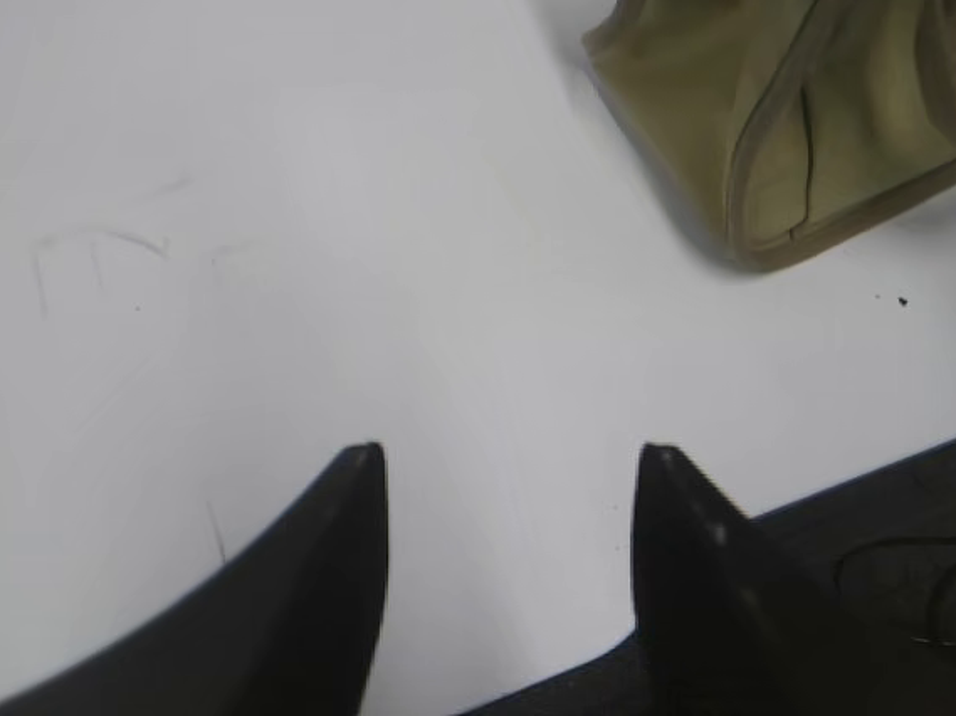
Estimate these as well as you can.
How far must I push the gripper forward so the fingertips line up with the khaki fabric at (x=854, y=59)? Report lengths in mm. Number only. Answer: 219
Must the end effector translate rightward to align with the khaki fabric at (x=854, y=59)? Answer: Yes
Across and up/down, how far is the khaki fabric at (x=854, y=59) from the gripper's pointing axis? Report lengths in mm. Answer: right 129, up 43
